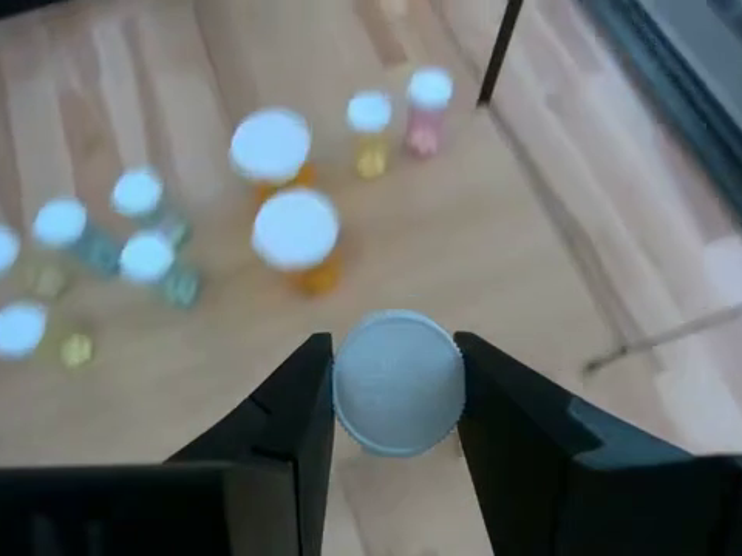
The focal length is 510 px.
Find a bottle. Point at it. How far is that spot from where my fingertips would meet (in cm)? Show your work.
Where the fingertips would meet: at (404, 359), depth ≈ 10.9 cm
Bottle: at (399, 383), depth ≈ 9.5 cm
Forward = object depth - fingertip depth = 9.5 - 10.9 = -1.4 cm
Right of the fingertips ≈ -0.2 cm
Down from the fingertips ≈ 0.2 cm
Total distance = √(forward² + right² + down²) = √((-1.4)² + (-0.2)² + 0.2²) = 1.4 cm
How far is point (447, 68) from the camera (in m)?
0.44
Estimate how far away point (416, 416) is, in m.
0.10
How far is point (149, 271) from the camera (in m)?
0.27
